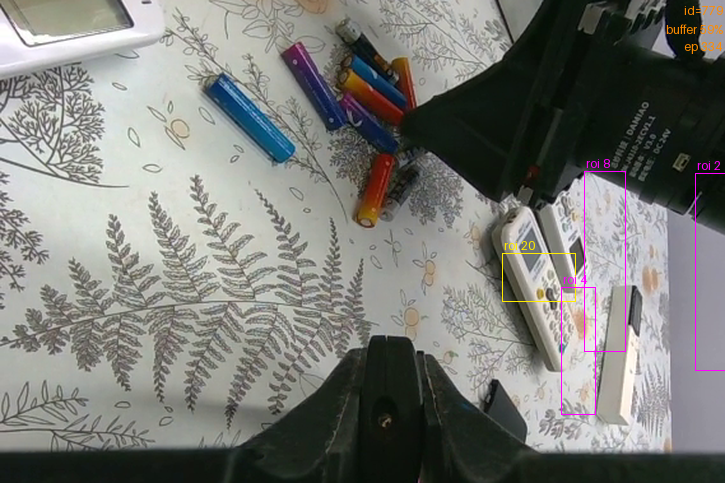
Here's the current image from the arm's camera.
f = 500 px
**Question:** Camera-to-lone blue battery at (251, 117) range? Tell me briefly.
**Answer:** Roughly 212 mm from the viewpoint.

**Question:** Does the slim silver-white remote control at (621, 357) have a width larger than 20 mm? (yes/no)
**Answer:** Yes

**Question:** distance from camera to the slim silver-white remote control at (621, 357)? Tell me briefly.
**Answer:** 511 mm.

